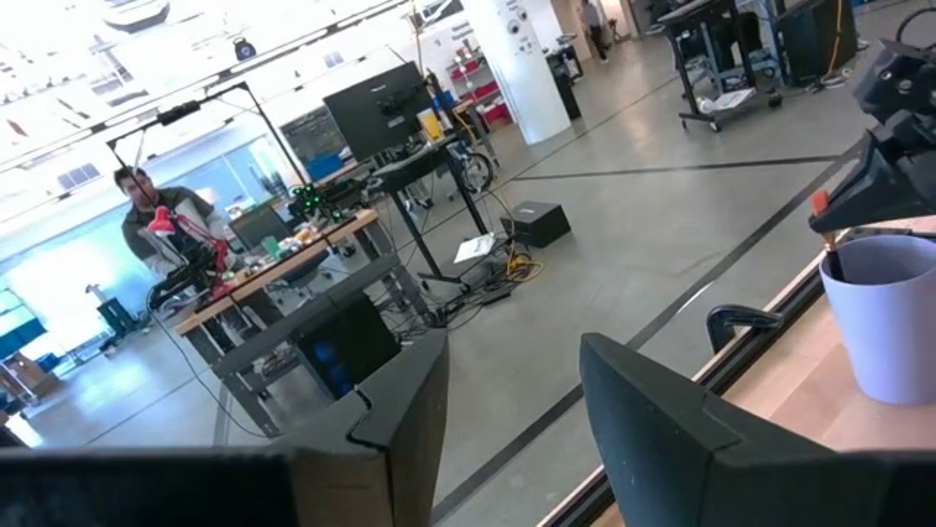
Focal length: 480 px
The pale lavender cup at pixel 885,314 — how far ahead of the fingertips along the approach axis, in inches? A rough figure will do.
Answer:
~9 inches
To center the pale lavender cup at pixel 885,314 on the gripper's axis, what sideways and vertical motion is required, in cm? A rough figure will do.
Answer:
right: 31 centimetres, down: 10 centimetres
